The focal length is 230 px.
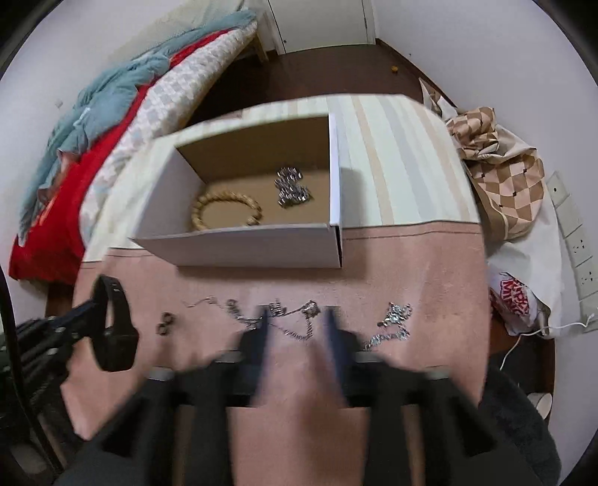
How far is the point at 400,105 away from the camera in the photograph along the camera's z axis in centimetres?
25.4

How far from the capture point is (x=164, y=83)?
0.53 meters

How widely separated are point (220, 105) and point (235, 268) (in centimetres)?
154.8

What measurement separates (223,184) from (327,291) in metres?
0.18

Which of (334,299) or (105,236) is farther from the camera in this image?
(105,236)

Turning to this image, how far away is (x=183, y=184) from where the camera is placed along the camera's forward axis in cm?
23.6

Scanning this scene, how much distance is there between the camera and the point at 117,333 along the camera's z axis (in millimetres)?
114

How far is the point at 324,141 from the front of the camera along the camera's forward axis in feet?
0.67

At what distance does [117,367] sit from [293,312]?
0.15 meters

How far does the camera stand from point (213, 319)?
0.646 ft

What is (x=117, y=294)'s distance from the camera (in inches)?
5.18

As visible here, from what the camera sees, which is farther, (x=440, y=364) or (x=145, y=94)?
(x=145, y=94)

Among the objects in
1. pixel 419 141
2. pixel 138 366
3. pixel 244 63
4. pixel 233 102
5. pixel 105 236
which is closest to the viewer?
pixel 138 366

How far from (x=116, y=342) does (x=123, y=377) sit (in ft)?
0.48

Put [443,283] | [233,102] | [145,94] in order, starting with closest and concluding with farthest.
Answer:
1. [443,283]
2. [145,94]
3. [233,102]

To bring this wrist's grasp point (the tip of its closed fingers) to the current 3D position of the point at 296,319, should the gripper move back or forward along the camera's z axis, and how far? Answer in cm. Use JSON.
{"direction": "forward", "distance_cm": 5.3}

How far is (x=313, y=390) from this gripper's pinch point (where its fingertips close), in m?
0.07

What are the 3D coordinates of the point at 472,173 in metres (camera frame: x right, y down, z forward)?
(0.511, -0.234, 0.500)

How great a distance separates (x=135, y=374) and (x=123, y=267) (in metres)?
0.14

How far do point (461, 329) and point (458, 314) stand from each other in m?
0.01

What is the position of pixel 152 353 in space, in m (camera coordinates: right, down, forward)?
(-0.155, 0.107, 0.194)

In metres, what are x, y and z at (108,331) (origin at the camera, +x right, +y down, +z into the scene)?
(-0.129, 0.053, 0.110)

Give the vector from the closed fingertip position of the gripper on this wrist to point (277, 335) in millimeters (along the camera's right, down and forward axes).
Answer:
(-17, 30, 51)

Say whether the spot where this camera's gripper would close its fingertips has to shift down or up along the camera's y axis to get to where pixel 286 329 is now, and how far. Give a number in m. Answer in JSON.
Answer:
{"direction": "down", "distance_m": 0.025}

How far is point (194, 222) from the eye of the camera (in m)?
0.24

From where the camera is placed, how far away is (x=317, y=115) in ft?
0.58
